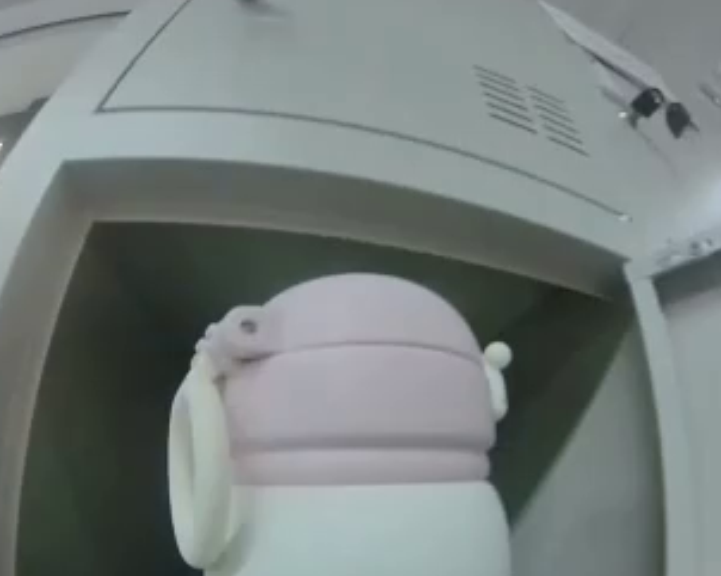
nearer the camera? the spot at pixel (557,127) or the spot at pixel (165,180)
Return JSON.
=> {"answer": "spot at pixel (165,180)"}
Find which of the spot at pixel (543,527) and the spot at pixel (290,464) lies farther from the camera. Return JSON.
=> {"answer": "spot at pixel (543,527)"}
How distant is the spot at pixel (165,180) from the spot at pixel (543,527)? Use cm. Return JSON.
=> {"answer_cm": 27.3}
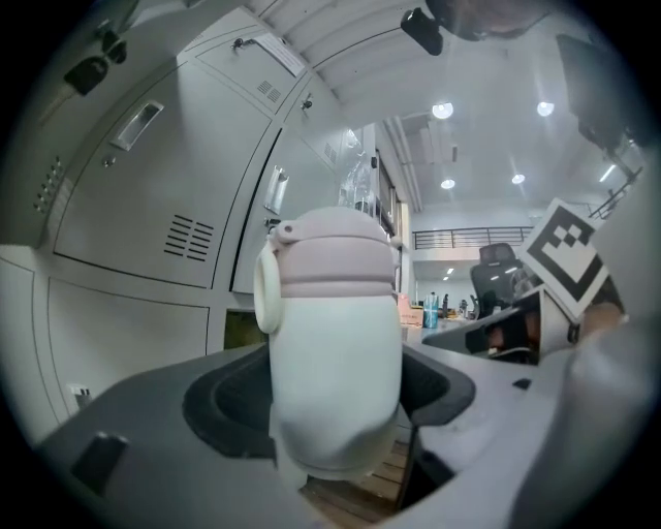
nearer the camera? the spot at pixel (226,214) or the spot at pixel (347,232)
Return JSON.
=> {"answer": "spot at pixel (347,232)"}
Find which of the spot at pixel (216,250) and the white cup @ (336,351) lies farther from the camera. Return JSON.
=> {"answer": "spot at pixel (216,250)"}
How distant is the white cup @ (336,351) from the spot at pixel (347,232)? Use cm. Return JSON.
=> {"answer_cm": 5.0}
